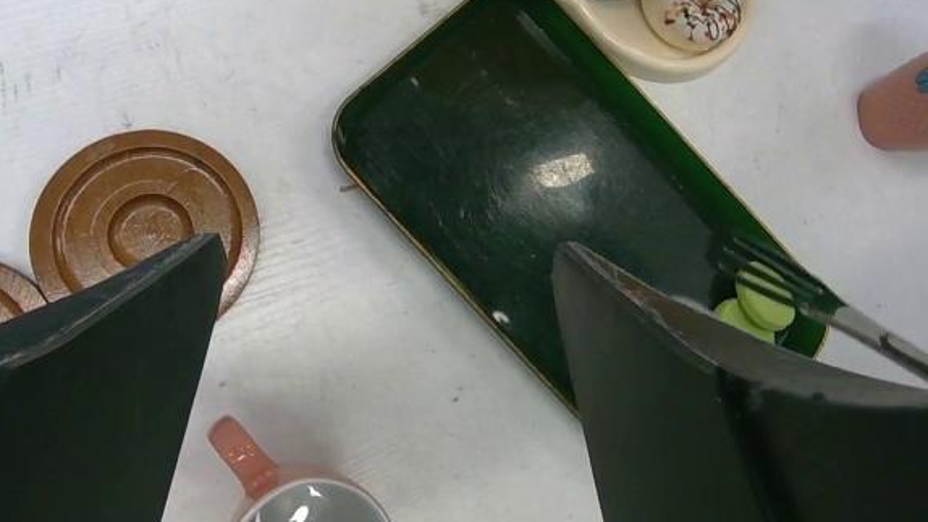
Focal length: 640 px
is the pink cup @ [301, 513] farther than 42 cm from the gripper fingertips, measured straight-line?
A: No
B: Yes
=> A
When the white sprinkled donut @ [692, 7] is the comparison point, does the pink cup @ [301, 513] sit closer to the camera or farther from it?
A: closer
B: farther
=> A
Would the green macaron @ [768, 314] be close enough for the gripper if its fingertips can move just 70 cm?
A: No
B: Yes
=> B
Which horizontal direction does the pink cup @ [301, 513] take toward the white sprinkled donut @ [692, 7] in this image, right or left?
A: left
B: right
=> B
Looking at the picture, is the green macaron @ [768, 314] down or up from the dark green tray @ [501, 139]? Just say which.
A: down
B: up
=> A
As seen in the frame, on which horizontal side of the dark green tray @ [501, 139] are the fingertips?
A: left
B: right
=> A
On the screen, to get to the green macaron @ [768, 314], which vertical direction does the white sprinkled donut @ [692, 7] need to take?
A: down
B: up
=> A
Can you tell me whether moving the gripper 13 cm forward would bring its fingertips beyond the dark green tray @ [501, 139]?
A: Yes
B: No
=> B
